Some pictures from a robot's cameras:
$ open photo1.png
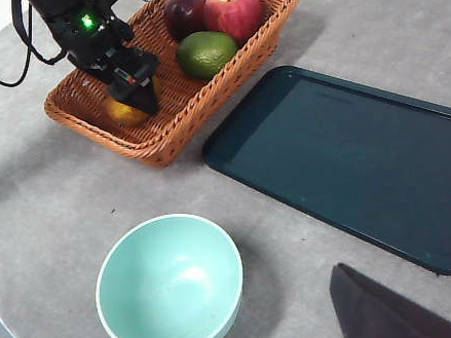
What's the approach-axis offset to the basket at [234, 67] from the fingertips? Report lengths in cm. Around 38.8 cm.
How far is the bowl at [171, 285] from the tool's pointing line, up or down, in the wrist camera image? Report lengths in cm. Down 17.6 cm.
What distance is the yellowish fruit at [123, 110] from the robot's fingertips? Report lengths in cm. Around 42.3 cm.
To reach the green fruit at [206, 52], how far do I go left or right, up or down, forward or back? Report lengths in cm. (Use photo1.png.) Right 5.1 cm, then up 0.4 cm, then forward 43.0 cm.
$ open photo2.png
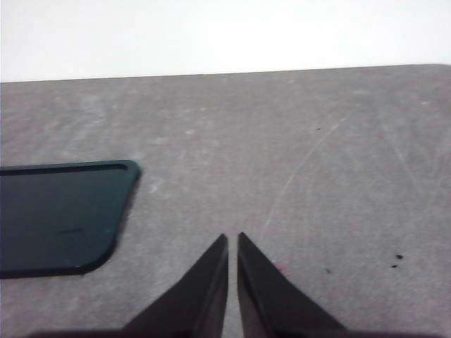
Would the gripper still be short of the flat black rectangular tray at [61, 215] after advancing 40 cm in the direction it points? Nope.
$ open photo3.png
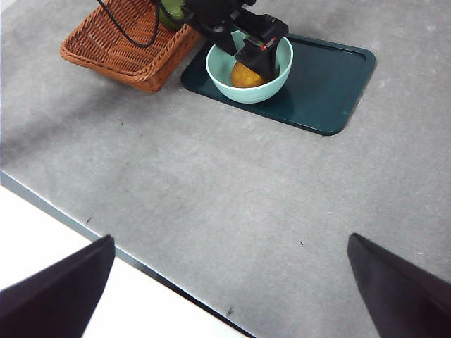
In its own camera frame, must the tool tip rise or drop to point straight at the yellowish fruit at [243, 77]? Up.
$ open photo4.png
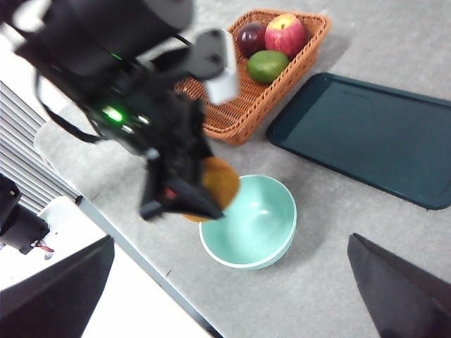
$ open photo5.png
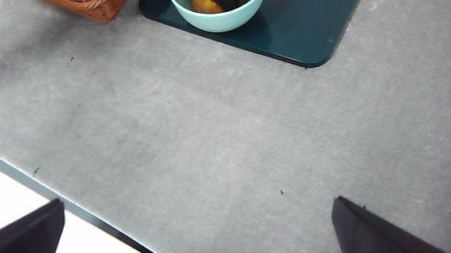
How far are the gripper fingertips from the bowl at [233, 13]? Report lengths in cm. Around 31.0 cm.
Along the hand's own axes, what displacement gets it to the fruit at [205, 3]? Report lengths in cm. Right 0.9 cm, then up 4.6 cm, then forward 34.7 cm.
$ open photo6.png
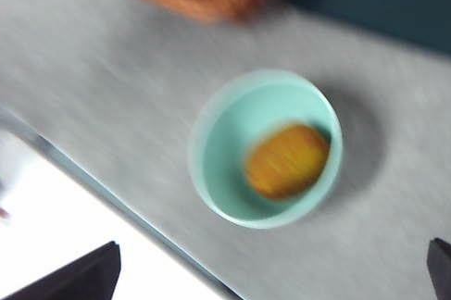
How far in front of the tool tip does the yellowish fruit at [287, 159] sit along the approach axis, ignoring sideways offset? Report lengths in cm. Around 18.4 cm.
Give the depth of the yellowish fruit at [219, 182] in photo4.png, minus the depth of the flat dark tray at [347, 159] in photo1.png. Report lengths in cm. -14.0 cm.
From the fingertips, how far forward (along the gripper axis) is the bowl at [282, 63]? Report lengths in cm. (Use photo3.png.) Around 36.3 cm.
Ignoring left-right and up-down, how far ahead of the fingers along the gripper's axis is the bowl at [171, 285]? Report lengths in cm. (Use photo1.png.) Around 24.5 cm.
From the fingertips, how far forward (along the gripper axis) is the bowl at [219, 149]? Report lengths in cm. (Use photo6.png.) Around 22.0 cm.
